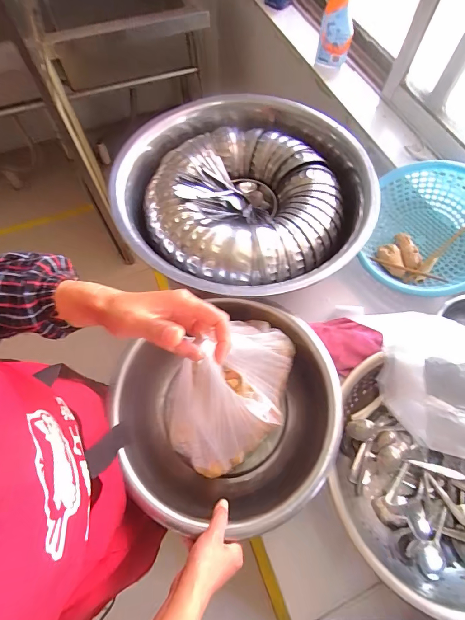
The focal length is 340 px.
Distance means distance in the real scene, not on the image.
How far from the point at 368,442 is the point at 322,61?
106.7 cm

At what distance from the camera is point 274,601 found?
1164 mm

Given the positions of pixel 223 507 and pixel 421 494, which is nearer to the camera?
pixel 223 507

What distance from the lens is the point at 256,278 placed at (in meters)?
0.66

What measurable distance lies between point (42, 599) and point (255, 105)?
93.9 cm

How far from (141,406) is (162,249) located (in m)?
0.31

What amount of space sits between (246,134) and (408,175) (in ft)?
1.30

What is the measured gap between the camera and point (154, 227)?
69.9 cm

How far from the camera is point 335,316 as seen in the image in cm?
72.5

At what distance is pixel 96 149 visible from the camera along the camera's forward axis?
5.839 ft

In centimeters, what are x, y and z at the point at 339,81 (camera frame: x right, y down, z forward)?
(33.6, -72.1, 99.9)

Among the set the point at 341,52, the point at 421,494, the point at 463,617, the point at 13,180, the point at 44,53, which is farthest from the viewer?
the point at 13,180

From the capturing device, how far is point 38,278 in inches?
13.12

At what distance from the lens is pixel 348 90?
0.99 meters

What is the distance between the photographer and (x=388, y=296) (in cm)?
80.0

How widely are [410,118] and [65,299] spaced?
102.8 centimetres

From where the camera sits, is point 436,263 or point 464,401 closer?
point 464,401

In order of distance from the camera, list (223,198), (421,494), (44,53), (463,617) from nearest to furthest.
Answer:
(463,617) < (421,494) < (223,198) < (44,53)

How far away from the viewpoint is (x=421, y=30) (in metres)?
0.77

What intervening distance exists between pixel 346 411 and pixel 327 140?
624 mm

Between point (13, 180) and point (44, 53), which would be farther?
point (13, 180)

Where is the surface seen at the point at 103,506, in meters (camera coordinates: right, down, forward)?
(-0.151, 0.229, 0.419)

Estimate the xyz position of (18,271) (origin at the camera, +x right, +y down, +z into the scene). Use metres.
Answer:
(-0.216, -0.041, 0.343)
